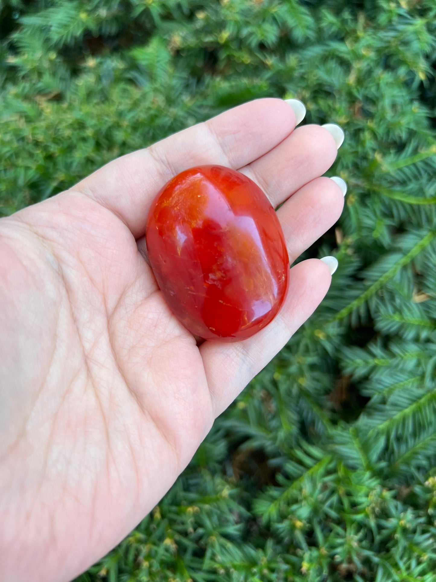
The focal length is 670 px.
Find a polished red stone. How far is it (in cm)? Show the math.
Position in the image: (217, 252)
Edge pixels: (193, 168), (242, 338)
Span in the image = sqrt((242 - 193)^2 + (338 - 168)^2) = 177 px
Physical span ≈ 5.7 cm
Distance = focal length * physical span / span in the image = 670 * 5.7 / 177 = 21.6 cm
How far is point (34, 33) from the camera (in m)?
0.27
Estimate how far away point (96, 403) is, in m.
0.21
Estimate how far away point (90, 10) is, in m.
0.27
